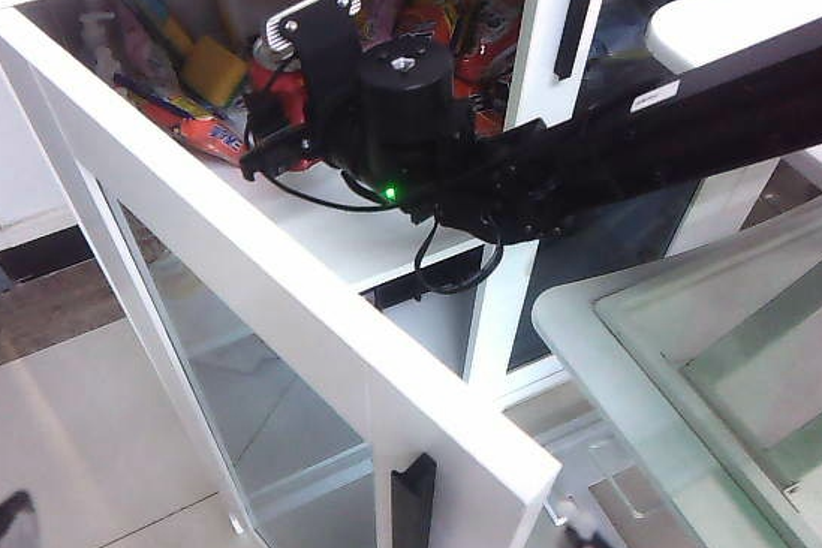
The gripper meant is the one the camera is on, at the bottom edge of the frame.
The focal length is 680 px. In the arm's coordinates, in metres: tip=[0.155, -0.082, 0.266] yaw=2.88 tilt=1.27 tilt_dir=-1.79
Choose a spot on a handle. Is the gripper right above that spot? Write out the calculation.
Handle: at (413, 484)
Going straight down, the gripper lands: below the image
Error right in the image ≈ 0.010 m
Error up in the image ≈ 0.063 m
Image right, in the arm's axes = (cos(yaw), sin(yaw)) = (cos(2.88), sin(2.88)) = (-0.966, 0.259)
Image up, in the arm's axes = (-sin(yaw), cos(yaw)) = (-0.259, -0.966)
Move = error right · image right + error up · image up = 0.010 · (-0.966, 0.259) + 0.063 · (-0.259, -0.966) = (-0.026, -0.058) m
Goal = tip + move = (0.155, -0.082) + (-0.026, -0.058) = (0.129, -0.140) m
Distance to move = √((-0.026)² + (-0.058)²) = 0.064 m
Lined up (within 0.02 m)? 0.064 ≥ 0.02, so no
